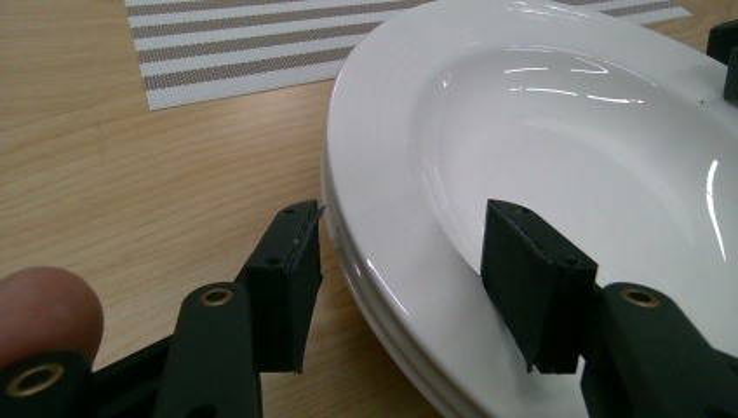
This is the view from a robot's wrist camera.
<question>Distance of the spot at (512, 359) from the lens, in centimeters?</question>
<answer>7.9 centimeters</answer>
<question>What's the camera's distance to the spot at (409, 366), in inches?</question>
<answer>3.3 inches</answer>
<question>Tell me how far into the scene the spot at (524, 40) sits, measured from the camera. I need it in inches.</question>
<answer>6.9 inches</answer>
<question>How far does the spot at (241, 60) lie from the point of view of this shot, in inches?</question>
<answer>8.2 inches</answer>
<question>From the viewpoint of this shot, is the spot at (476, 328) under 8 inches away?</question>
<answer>yes</answer>
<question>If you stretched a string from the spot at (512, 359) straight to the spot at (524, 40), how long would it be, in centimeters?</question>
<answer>15.2 centimeters</answer>
